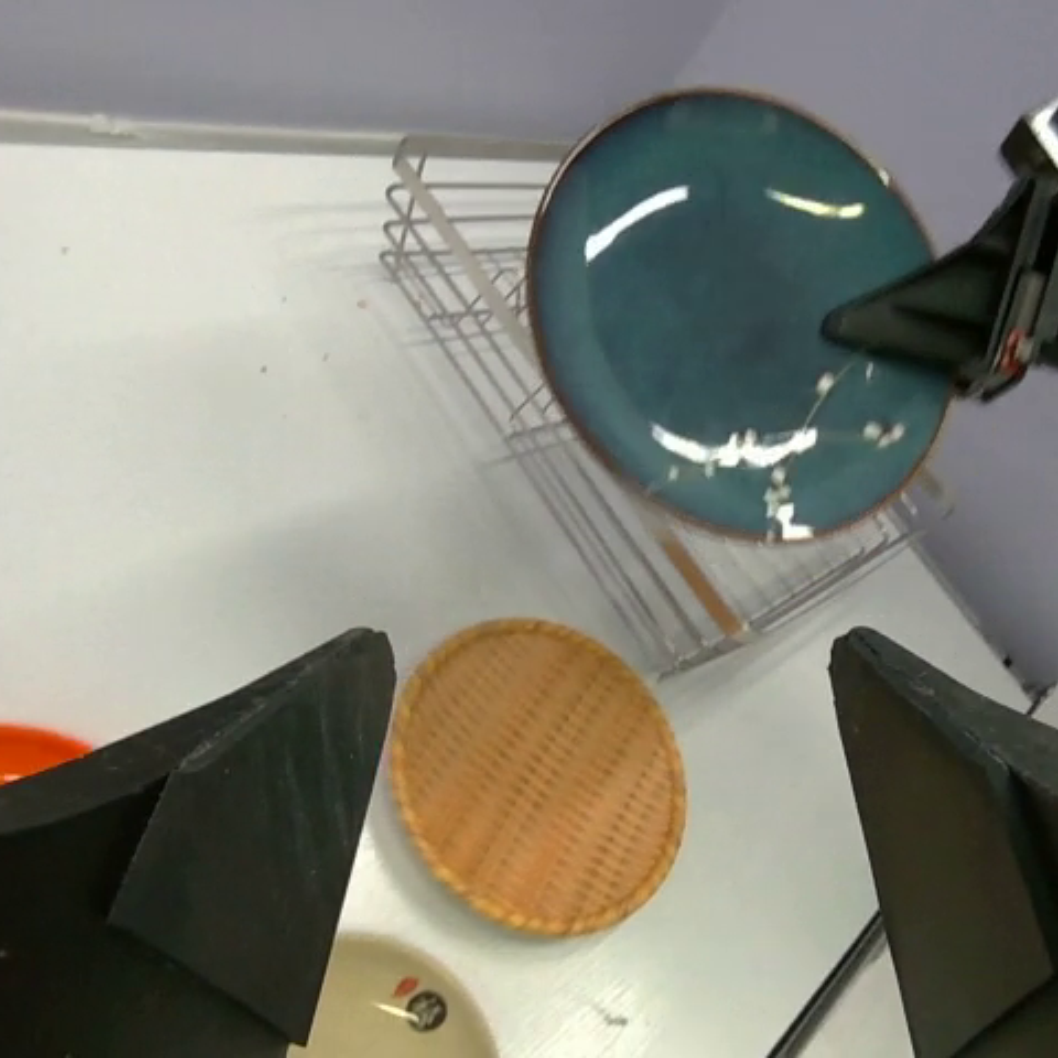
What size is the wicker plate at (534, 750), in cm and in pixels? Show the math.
Actual span: about 17.3 cm
Opposite edges: (458, 636), (620, 919)
Span in the image = sqrt((620 - 458)^2 + (919 - 636)^2) = 326 px
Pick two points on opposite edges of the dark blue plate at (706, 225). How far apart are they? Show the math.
Actual span: about 20.4 cm
Opposite edges: (700, 91), (769, 538)
Span in the image = sqrt((769 - 700)^2 + (538 - 91)^2) = 452 px
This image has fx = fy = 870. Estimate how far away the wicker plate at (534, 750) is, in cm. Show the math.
Distance = focal length * actual span / span in the image = 870 * 17.3 / 326 = 46.2 cm
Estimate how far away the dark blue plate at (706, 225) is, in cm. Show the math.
Distance = focal length * actual span / span in the image = 870 * 20.4 / 452 = 39.3 cm
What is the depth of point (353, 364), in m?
0.576
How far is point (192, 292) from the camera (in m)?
0.538
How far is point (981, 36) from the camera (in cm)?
73.1
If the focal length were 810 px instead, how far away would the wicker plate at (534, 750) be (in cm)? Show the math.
Distance = focal length * actual span / span in the image = 810 * 17.3 / 326 = 43.0 cm
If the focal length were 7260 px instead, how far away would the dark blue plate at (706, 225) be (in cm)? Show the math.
Distance = focal length * actual span / span in the image = 7260 * 20.4 / 452 = 327.7 cm
